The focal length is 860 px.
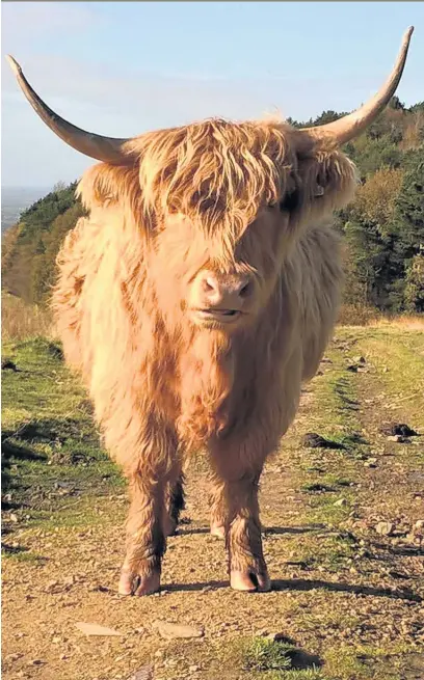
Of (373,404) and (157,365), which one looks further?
(373,404)

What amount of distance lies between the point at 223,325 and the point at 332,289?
2217 mm

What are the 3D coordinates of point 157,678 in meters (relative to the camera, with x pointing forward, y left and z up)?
(2.80, 0.18, -1.10)

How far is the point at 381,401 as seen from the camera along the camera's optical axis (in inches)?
311

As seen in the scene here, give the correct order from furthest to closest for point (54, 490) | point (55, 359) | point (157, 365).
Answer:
point (55, 359)
point (54, 490)
point (157, 365)

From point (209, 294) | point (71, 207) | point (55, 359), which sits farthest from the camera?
point (55, 359)

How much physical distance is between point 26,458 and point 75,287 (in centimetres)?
121

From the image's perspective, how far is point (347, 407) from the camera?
24.4ft

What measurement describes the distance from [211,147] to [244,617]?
1.74 m

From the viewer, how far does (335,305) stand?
16.7 feet

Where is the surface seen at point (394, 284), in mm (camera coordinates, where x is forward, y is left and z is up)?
(8398, -1780, 537)

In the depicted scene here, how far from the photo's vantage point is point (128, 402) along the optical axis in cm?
343

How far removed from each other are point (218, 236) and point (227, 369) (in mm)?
556

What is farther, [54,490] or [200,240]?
[54,490]

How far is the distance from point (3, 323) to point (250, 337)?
8041 mm

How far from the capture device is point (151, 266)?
320cm

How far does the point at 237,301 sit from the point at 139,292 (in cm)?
61

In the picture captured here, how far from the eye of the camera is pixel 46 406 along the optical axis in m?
6.89

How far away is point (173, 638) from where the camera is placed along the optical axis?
10.0 ft

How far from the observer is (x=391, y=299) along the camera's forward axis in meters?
8.78

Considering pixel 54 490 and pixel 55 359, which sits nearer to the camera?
pixel 54 490

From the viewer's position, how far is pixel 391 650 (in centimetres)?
300

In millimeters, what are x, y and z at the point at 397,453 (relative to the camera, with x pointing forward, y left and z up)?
(5871, -1265, -773)
